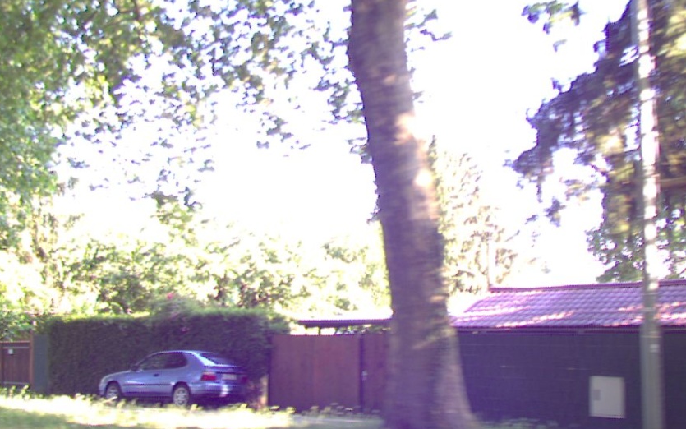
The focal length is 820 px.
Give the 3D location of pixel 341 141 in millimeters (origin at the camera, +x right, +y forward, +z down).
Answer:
(-27, 14531, -1214)

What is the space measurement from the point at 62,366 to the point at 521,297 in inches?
559

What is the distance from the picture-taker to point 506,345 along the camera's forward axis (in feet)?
50.4

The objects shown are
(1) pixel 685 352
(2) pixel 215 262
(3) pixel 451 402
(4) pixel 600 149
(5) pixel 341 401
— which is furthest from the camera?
(2) pixel 215 262

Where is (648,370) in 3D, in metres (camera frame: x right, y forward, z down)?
(4.86, 12.83, 2.40)

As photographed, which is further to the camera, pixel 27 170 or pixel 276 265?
pixel 276 265

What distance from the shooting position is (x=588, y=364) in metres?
14.1

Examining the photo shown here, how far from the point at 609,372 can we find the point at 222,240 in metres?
15.3

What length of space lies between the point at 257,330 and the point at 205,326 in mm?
1725

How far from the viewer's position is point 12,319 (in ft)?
103

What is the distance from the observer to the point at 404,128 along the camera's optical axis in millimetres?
8780

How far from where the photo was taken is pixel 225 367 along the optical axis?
1907 cm

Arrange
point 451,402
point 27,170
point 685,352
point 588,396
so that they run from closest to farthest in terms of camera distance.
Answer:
1. point 451,402
2. point 685,352
3. point 588,396
4. point 27,170

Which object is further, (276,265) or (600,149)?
(276,265)

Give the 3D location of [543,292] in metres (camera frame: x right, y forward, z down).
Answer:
(4.94, 20.12, 1.88)

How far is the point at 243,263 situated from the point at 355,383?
10.4 meters

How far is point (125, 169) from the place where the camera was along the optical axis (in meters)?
15.2

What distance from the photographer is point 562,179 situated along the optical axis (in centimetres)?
1518

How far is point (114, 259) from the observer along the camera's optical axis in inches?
1011

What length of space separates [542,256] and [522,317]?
147 inches

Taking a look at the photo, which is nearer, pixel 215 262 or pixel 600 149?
pixel 600 149

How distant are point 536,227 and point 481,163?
2.17 metres

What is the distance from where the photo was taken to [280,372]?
1922 centimetres
